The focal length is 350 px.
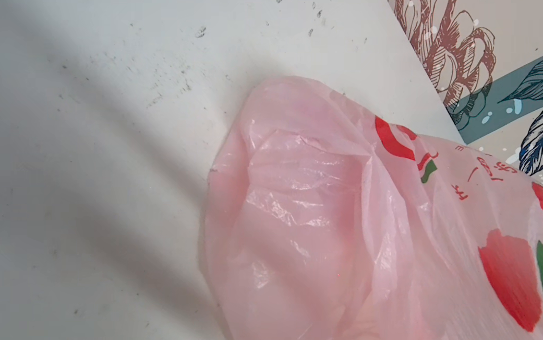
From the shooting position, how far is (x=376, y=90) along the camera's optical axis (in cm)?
41.1

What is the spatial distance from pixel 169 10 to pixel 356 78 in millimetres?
212

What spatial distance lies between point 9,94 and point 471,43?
1.912 feet

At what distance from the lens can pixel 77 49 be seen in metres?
0.20

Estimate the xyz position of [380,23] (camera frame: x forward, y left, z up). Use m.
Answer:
(0.486, -0.155, 0.192)

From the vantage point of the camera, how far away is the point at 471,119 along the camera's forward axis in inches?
23.52

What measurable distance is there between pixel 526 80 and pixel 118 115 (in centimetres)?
60.6

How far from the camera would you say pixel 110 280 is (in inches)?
6.64

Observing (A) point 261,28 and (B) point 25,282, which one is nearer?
(B) point 25,282

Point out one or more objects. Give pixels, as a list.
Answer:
- pink plastic bag [332, 239]

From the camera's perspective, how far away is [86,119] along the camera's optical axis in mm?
186

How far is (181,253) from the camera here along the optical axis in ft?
0.63

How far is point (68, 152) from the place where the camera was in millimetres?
176

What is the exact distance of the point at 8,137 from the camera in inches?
6.48

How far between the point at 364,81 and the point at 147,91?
259mm

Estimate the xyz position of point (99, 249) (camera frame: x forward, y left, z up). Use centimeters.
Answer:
(17.0, 7.2, -3.3)

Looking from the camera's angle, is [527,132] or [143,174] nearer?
[143,174]

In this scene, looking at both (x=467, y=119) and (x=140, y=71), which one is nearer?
(x=140, y=71)
